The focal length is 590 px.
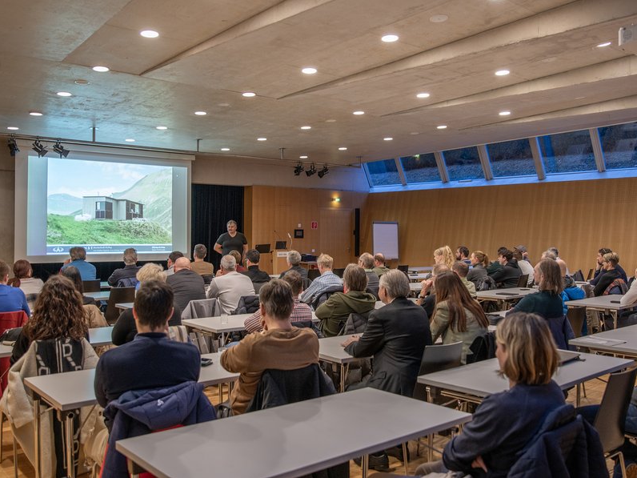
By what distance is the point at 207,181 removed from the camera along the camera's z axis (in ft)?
50.5

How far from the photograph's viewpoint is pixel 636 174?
40.0 ft

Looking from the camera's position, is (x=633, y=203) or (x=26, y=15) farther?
(x=633, y=203)

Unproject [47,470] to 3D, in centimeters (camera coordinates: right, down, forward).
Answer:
(-162, 138, 356)

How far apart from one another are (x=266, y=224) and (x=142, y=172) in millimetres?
3714

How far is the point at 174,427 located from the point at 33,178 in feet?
36.8

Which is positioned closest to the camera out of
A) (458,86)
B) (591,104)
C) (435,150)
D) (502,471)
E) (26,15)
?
(502,471)

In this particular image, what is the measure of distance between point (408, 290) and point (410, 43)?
3407 millimetres

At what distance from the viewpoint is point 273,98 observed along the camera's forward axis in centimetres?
868

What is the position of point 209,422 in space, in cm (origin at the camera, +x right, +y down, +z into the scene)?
(-46, 76, 247)

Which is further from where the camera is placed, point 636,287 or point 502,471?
point 636,287

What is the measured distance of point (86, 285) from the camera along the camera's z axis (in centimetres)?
837

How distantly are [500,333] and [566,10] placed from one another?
443 cm

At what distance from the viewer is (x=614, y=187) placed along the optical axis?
12427 millimetres

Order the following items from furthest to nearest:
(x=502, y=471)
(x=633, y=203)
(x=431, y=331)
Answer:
(x=633, y=203), (x=431, y=331), (x=502, y=471)

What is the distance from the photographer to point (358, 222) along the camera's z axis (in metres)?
18.0

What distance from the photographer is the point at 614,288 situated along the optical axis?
322 inches

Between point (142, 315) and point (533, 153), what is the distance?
41.2ft

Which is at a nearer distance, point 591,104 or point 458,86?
point 458,86

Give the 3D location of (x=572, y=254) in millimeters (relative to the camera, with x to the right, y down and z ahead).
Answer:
(5633, 337, 12943)

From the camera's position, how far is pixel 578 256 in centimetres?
1285

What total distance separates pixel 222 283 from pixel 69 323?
2864 millimetres

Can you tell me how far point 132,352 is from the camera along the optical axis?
8.19ft
